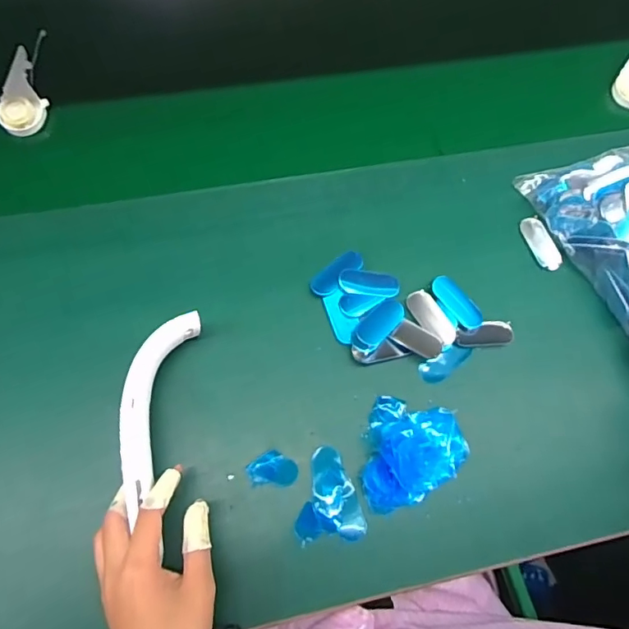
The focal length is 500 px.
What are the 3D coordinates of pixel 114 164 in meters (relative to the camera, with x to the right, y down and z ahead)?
(-0.240, -0.180, 0.601)

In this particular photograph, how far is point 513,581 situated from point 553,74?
24.52 inches

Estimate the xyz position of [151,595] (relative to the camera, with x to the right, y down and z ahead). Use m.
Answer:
(-0.104, 0.179, 0.319)

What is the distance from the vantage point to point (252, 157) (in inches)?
27.86

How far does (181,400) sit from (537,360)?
0.325 metres

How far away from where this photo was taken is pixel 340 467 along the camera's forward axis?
42.0cm

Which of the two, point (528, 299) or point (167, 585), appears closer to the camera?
point (167, 585)

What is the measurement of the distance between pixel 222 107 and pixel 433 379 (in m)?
0.456

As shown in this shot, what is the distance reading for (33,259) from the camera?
0.458 meters

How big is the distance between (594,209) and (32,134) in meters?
0.565

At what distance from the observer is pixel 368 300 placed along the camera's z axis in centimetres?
46.3

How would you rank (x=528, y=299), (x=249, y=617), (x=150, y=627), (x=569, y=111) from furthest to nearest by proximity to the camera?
(x=569, y=111), (x=528, y=299), (x=249, y=617), (x=150, y=627)

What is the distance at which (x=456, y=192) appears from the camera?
0.524m

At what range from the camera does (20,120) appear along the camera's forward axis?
0.516m

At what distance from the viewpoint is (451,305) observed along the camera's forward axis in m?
0.471

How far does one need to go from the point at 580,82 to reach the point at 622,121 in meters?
0.073

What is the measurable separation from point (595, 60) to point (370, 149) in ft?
0.995

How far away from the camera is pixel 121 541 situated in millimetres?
343

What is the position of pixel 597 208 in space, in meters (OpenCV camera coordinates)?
(0.265, -0.099, 0.470)

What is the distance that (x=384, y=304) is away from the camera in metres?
0.468

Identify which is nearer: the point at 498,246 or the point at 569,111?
the point at 498,246

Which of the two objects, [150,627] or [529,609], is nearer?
[150,627]

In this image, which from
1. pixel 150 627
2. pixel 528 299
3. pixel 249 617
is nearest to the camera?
pixel 150 627
